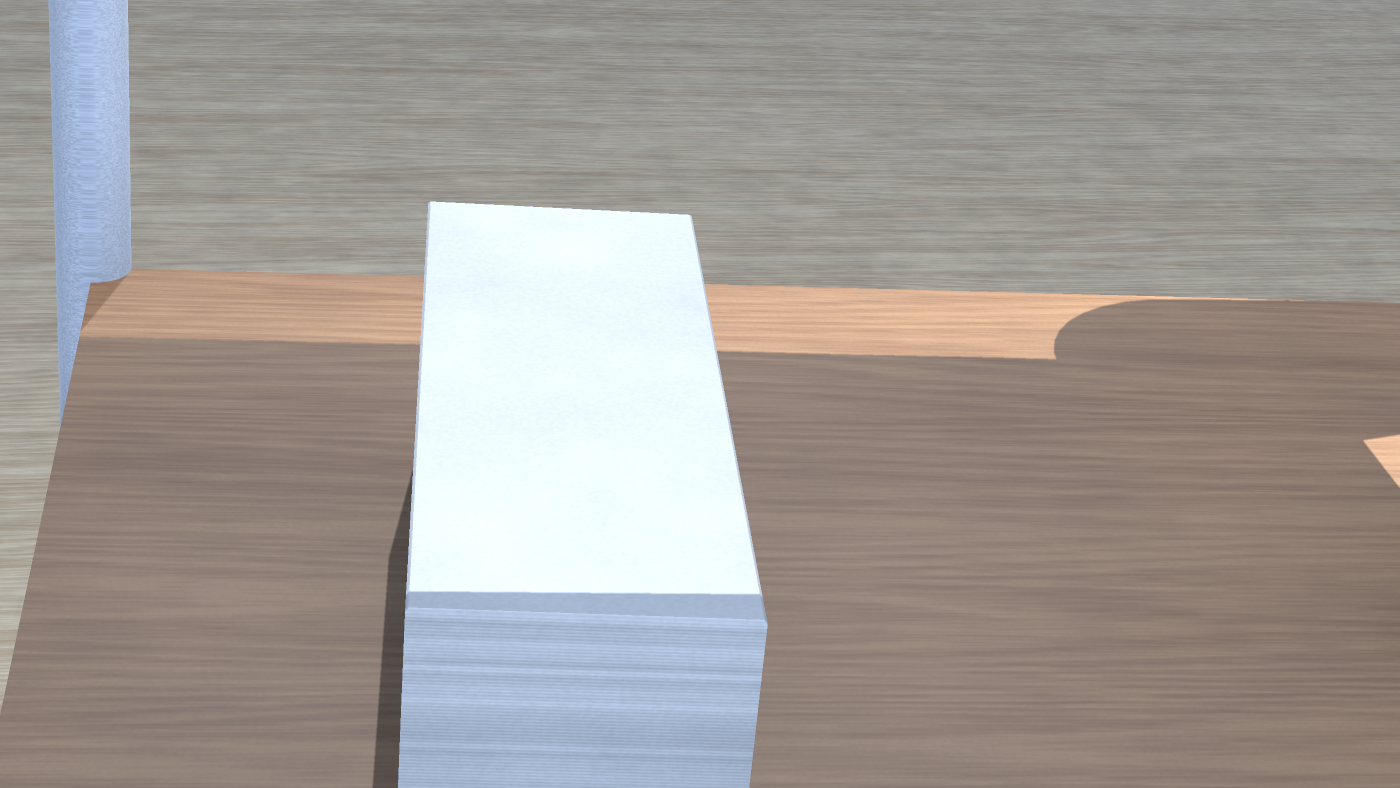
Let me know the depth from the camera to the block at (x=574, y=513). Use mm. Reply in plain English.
Around 346 millimeters.
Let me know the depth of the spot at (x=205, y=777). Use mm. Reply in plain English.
It's 367 millimeters away.
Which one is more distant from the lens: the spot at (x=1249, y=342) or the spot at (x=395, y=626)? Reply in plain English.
The spot at (x=1249, y=342) is deeper.
